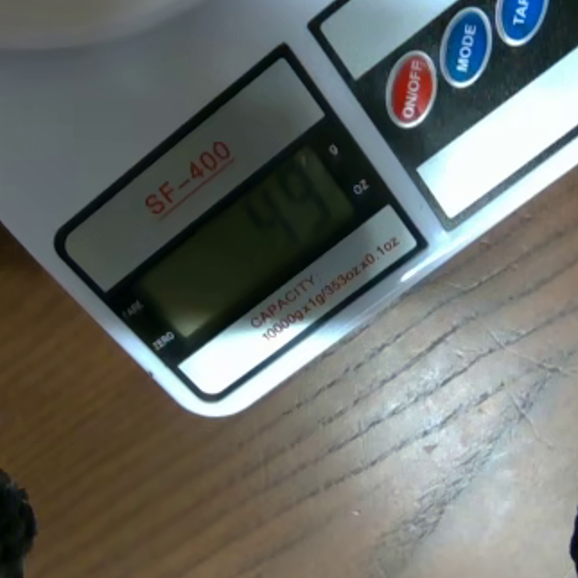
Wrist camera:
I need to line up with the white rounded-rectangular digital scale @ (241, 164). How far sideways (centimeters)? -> left by 1.4 centimeters
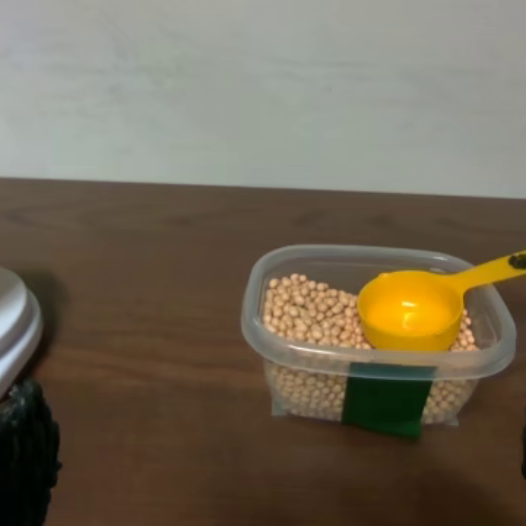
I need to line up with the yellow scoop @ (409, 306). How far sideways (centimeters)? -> right by 8.0 centimeters
